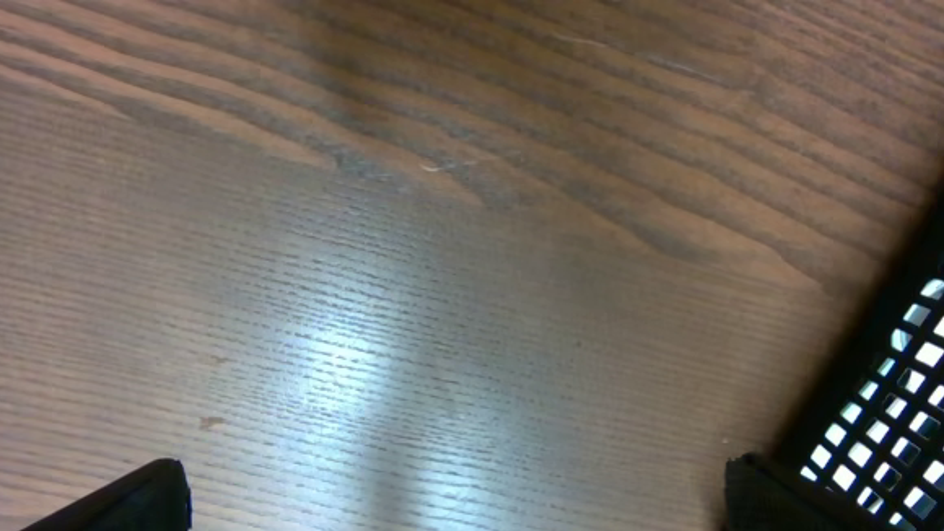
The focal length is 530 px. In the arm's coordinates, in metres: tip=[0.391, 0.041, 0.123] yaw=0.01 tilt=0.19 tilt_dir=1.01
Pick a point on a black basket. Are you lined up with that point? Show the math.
Black basket: pixel (886, 438)
Where the gripper would land: (437, 281)
Gap right in the picture ≈ 0.182 m
Gap up in the picture ≈ -0.057 m
Picture right, in the arm's axes = (cos(yaw), sin(yaw)) = (cos(0.01), sin(0.01)) = (1.000, 0.010)
Picture up, in the arm's axes = (-sin(yaw), cos(yaw)) = (-0.010, 1.000)
Move = gap right × picture right + gap up × picture up = 0.182 × (1.000, 0.010) + (-0.057) × (-0.010, 1.000) = (0.183, -0.055) m
Target = tip + move = (0.391, 0.041) + (0.183, -0.055) = (0.574, -0.014) m
Distance to move = √(0.183² + (-0.055)²) = 0.191 m
Lined up (within 0.02 m)? 0.191 ≥ 0.02, so no
